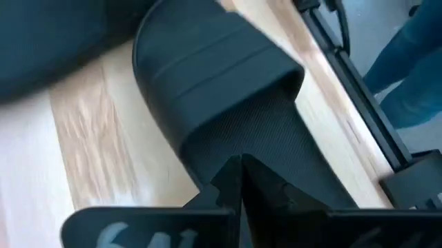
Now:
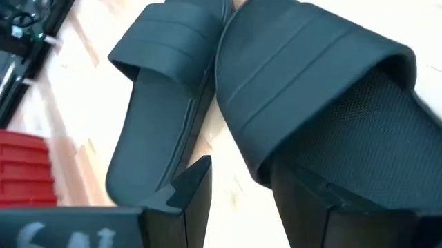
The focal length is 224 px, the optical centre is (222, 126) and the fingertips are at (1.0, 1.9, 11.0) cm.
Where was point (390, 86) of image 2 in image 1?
[281, 95]
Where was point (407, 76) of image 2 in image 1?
[294, 89]
